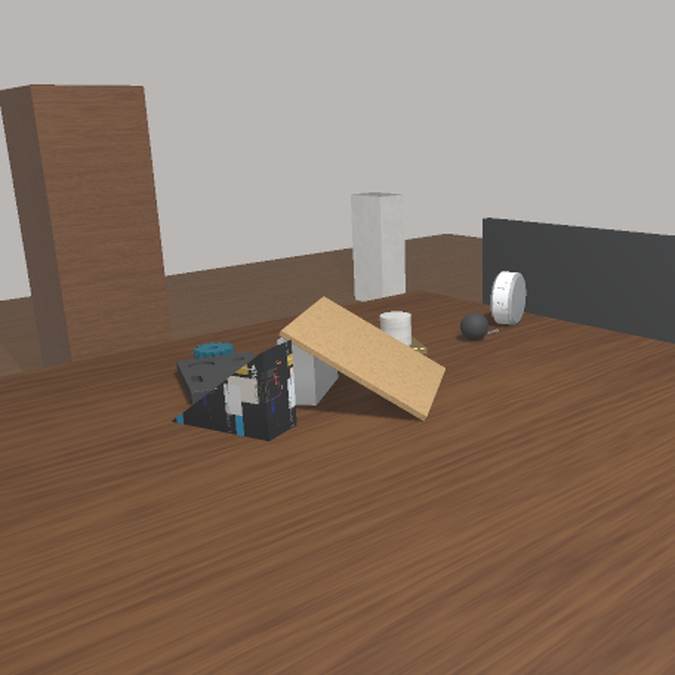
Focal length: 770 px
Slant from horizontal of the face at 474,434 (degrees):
0 deg
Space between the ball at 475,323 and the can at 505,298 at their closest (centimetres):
5.3 cm
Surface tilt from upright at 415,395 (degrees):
60 deg
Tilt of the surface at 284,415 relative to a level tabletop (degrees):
90 deg
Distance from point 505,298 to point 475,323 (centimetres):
9.4 cm
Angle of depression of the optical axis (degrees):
15 deg
